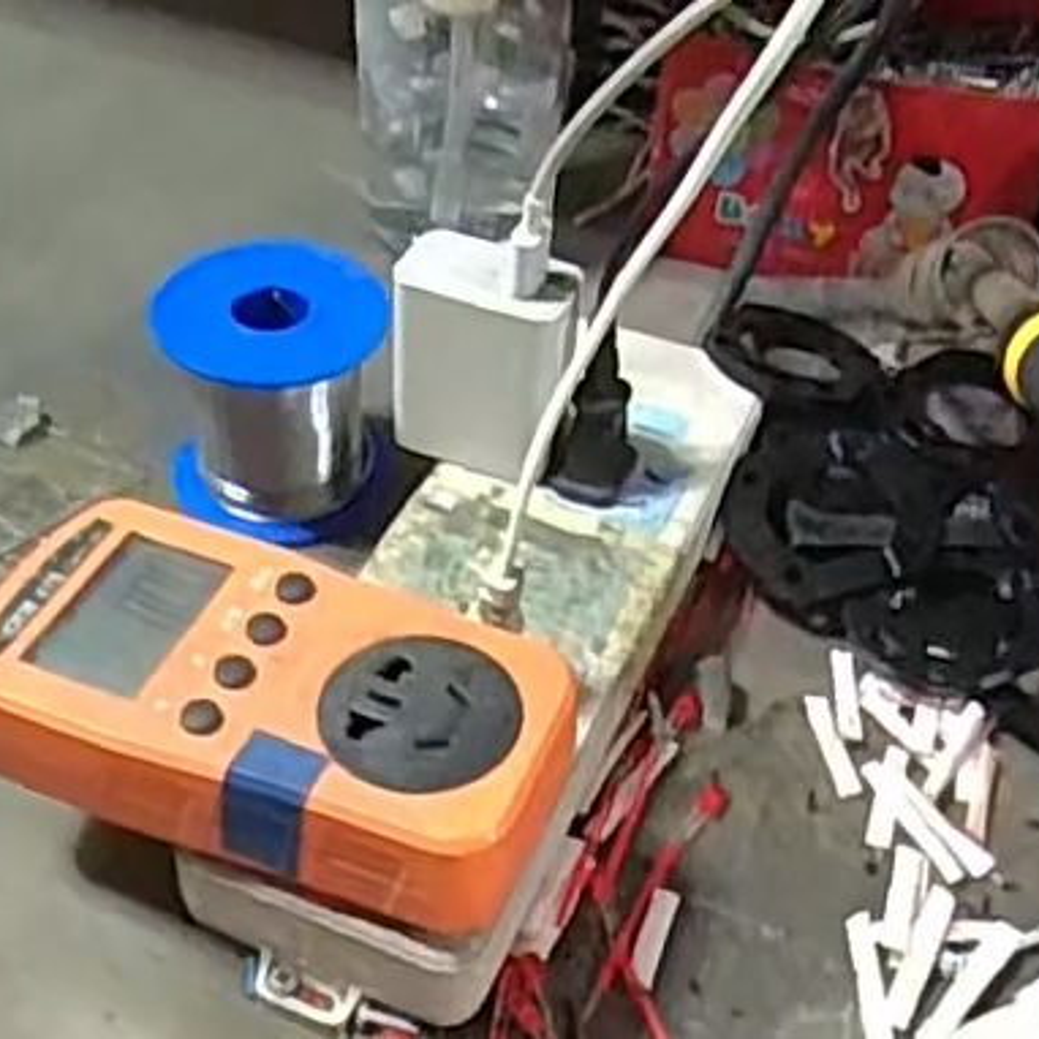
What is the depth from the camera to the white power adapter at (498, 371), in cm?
41.3
